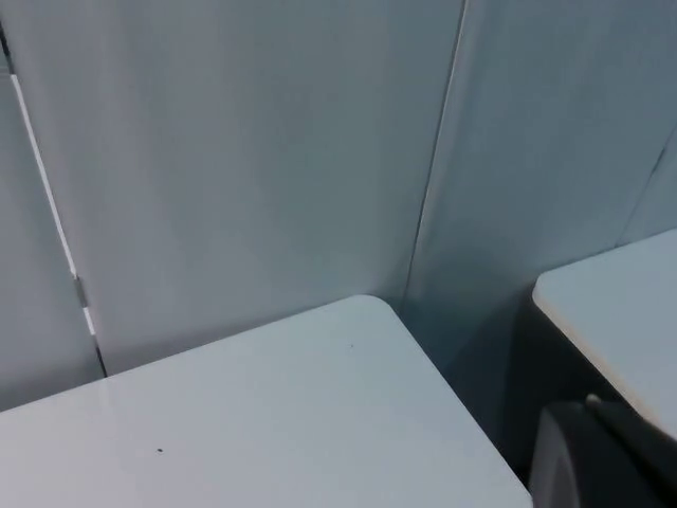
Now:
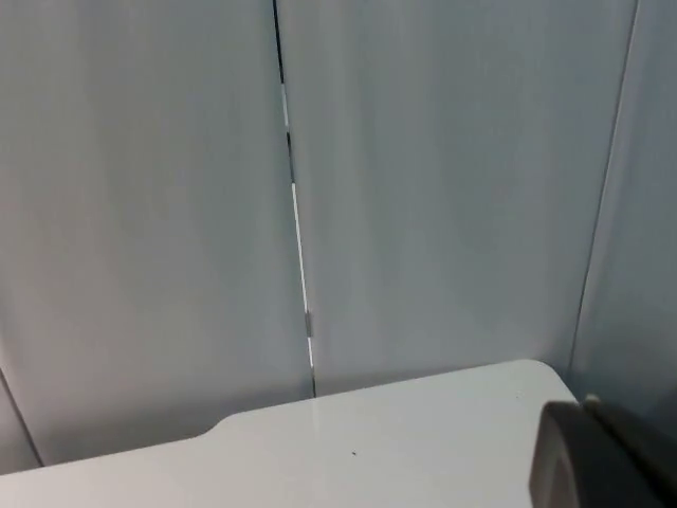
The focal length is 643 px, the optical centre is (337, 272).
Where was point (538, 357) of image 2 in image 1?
[372, 290]
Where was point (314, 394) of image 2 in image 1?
[103, 369]
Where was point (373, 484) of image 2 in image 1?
[186, 490]
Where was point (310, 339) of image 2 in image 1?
[86, 308]
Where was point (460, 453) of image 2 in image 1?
[291, 429]
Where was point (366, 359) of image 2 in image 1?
[166, 322]
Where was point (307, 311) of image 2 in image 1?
[76, 277]
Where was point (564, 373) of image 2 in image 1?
[398, 303]
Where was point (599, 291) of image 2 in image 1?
[436, 215]
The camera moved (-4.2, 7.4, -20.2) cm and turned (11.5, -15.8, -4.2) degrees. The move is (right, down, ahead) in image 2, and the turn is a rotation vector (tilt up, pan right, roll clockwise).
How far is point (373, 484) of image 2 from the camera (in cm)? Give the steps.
In image 1: (186, 490)
Lens distortion: small
Corrected for the turn = (186, 490) rotated by (-11.5, 15.8, 4.2) degrees = (340, 631)
Disparity in y = 631 - 484 = 147 px
Pixels from centre = 631 - 272 = 359 px
Depth = (focal length * move down - pixels from centre * move ahead) / disparity = (643 * 7.4 - 359 * (-20.2)) / 147 = (4758.2 - (-7251.8)) / 147 = 12010 / 147 = 81.7 cm
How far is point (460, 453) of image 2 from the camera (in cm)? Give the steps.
In image 1: (291, 429)
Lens distortion: small
Corrected for the turn = (291, 429) rotated by (-11.5, 15.8, 4.2) degrees = (456, 582)
Disparity in y = 582 - 453 = 129 px
Pixels from centre = 582 - 272 = 310 px
Depth = (focal length * move down - pixels from centre * move ahead) / disparity = (643 * 7.4 - 310 * (-20.2)) / 129 = (4758.2 - (-6262)) / 129 = 11020.2 / 129 = 85.4 cm
